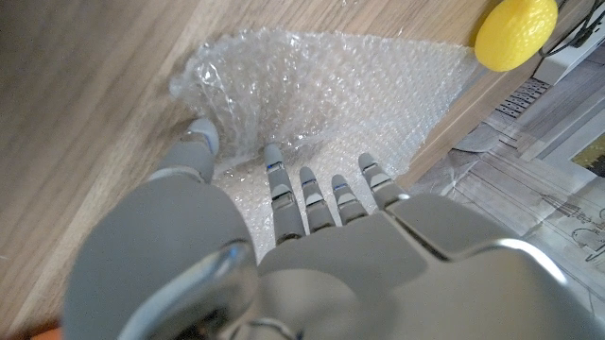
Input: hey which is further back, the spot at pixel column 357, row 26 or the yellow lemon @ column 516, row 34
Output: The yellow lemon @ column 516, row 34
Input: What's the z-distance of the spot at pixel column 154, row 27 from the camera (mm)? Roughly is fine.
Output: About 99 mm
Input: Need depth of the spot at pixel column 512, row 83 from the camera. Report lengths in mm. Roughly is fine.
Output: About 457 mm
